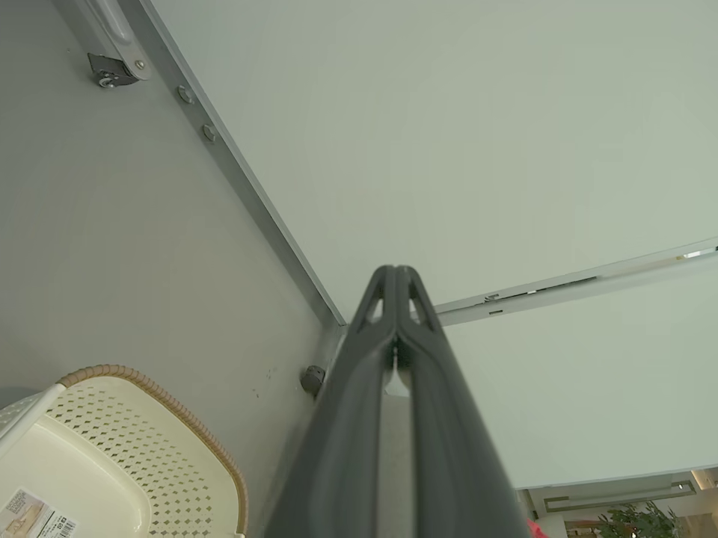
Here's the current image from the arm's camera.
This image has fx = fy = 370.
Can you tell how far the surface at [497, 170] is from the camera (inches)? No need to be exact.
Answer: 28 inches
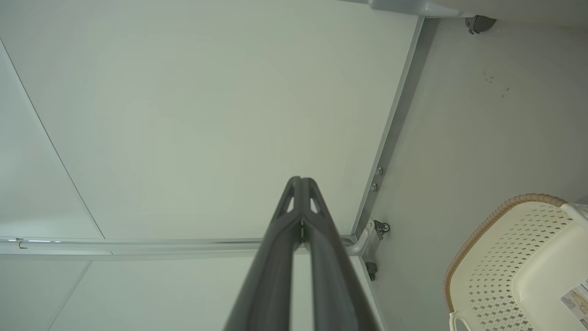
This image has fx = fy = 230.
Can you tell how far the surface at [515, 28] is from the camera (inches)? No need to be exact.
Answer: 17 inches
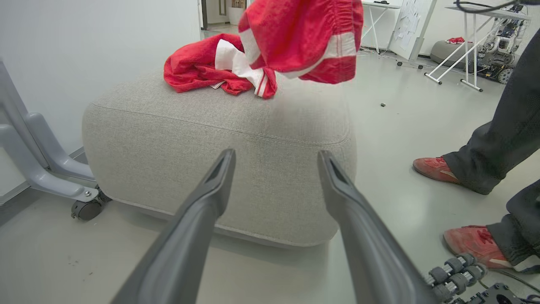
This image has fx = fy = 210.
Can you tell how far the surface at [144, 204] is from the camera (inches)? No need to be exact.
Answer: 17 inches
